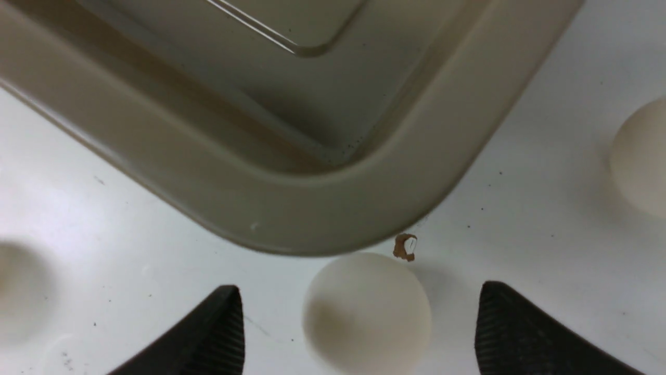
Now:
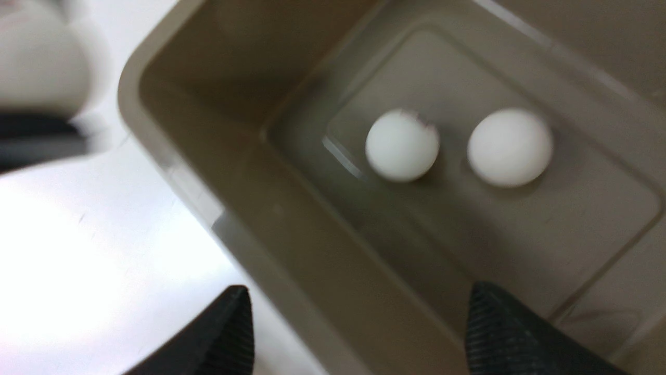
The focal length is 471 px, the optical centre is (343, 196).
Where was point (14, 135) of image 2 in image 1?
moved
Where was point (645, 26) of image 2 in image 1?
out of view
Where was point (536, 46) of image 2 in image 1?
out of view
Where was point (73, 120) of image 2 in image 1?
moved
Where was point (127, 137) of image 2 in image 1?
out of view
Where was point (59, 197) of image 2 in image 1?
out of view
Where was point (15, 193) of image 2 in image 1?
out of view
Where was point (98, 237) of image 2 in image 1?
out of view
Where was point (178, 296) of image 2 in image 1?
out of view
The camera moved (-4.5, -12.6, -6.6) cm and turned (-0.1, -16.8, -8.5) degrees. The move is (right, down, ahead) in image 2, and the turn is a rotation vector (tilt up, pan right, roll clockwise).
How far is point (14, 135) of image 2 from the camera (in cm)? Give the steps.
In image 1: it moved, so can't triangulate
Depth ≈ 12.2 cm
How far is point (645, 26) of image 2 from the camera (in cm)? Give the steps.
In image 1: out of view, so can't triangulate
Depth ≈ 21.6 cm
